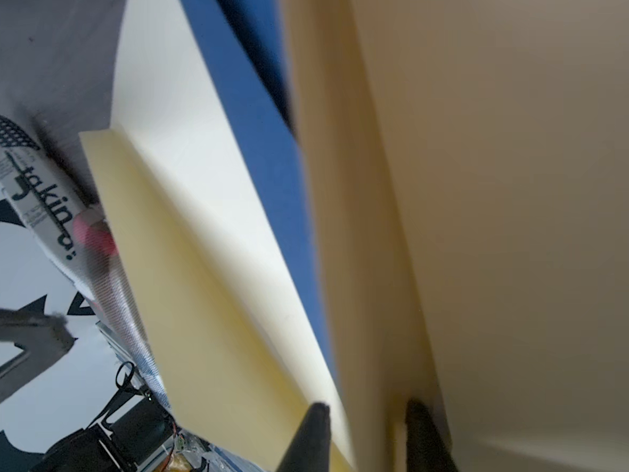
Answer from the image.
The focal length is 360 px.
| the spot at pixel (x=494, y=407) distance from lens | 8 cm |
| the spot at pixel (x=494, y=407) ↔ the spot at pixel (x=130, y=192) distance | 15 cm |
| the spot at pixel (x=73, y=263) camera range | 25 cm |
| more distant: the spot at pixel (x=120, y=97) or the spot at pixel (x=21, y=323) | The spot at pixel (x=21, y=323) |
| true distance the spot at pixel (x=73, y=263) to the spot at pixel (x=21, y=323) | 9 cm |
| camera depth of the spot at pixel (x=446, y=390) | 9 cm |
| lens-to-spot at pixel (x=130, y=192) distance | 16 cm |
